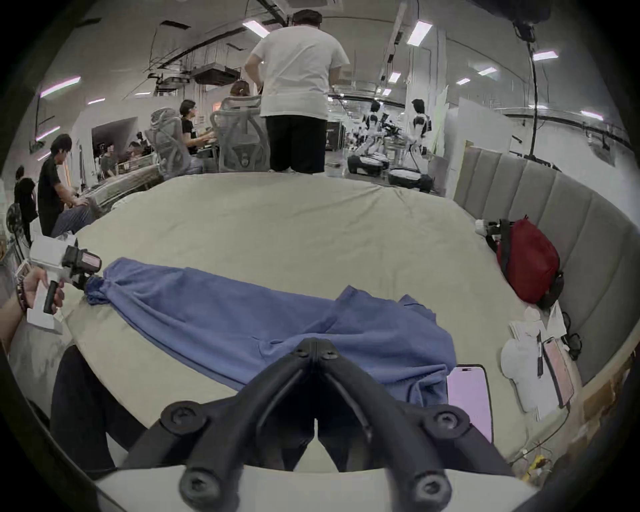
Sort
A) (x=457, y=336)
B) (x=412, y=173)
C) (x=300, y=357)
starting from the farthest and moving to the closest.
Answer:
1. (x=412, y=173)
2. (x=457, y=336)
3. (x=300, y=357)

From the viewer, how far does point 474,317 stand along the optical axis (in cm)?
26.5

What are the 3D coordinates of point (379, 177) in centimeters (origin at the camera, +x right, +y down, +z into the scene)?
(117.3, -154.3, 341.8)

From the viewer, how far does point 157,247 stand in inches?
14.68

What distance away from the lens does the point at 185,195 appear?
709 mm

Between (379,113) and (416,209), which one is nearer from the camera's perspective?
(416,209)

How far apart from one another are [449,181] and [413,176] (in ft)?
2.091

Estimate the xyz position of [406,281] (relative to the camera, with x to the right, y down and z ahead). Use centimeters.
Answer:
(16.7, 4.9, 34.1)

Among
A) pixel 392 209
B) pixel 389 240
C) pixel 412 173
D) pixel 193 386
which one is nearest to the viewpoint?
pixel 193 386

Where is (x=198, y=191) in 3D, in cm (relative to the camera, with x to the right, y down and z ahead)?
(-58.3, -31.2, 75.7)

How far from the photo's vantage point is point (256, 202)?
626 millimetres

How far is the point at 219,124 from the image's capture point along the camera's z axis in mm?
987

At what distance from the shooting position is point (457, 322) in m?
0.259

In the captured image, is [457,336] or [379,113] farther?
[379,113]

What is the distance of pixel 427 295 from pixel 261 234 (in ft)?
1.264

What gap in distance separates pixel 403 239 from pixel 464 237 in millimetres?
277

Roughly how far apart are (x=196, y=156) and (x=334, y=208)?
1.843 metres

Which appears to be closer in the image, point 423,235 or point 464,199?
point 423,235

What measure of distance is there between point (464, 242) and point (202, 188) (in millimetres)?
1126

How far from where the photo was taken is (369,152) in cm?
345.1

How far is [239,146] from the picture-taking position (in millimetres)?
1194

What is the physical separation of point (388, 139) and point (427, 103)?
3.943ft

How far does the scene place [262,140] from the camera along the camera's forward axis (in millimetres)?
1239
